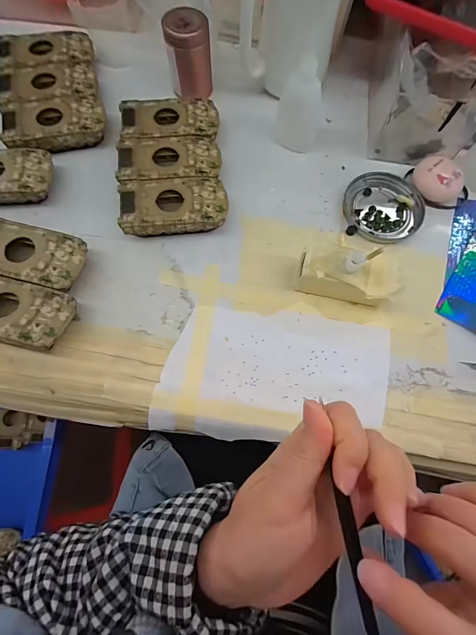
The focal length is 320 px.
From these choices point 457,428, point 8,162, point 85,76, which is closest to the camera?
point 457,428

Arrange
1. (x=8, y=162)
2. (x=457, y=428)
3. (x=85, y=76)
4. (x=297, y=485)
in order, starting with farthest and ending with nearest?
(x=85, y=76) → (x=8, y=162) → (x=457, y=428) → (x=297, y=485)

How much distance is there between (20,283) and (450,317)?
0.373 metres

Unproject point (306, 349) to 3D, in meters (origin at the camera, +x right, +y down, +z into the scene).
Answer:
(0.060, 0.028, 0.274)

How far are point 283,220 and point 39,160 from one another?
0.785 ft

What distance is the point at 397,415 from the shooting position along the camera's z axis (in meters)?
0.255

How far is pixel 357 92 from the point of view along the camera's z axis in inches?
14.88

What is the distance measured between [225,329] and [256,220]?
4.60 inches

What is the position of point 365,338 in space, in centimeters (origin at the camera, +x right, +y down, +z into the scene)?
(11.3, 1.9, 27.7)

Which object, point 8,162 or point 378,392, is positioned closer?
point 378,392

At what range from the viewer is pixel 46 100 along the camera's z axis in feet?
1.097

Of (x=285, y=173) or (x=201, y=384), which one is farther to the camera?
(x=285, y=173)

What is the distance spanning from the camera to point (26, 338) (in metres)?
0.243

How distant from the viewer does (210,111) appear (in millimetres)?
337

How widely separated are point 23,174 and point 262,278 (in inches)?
9.38

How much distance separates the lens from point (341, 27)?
367mm

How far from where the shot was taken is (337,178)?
335mm

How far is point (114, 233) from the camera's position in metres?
0.313

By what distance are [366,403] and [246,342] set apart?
4.37 inches

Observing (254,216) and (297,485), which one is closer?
(297,485)

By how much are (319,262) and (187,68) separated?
25.5 centimetres

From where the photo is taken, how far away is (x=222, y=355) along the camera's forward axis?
0.270m

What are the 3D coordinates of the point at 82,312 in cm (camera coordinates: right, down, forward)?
(-13.5, -0.4, 28.1)
